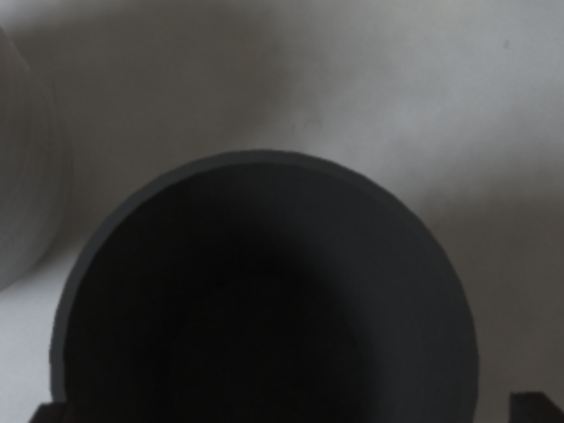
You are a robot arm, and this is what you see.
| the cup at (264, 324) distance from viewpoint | 27 centimeters |
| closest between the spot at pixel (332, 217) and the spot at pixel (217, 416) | the spot at pixel (332, 217) |
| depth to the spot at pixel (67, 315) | 19 centimeters |
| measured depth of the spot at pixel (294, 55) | 29 centimeters |
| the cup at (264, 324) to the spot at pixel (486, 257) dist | 7 centimeters |
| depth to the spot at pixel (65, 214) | 28 centimeters |
